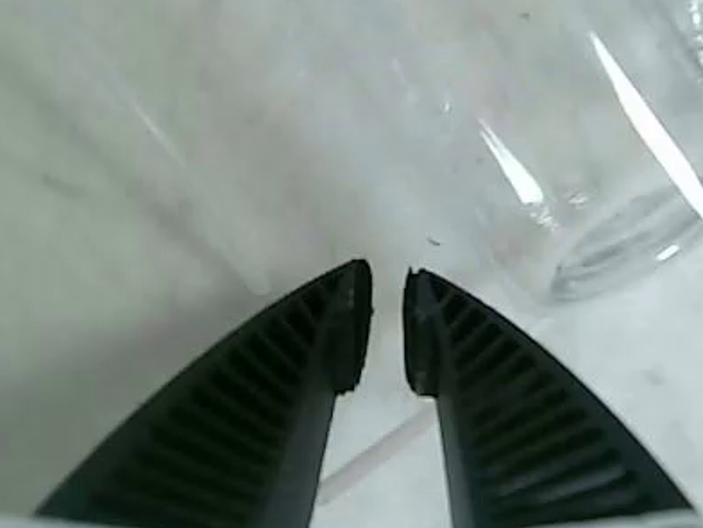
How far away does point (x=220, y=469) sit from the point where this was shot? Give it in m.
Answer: 0.10 metres
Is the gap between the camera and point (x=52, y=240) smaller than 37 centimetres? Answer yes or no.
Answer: yes
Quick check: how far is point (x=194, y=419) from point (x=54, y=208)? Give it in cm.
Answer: 7 centimetres
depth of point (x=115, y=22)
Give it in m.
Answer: 0.16 metres
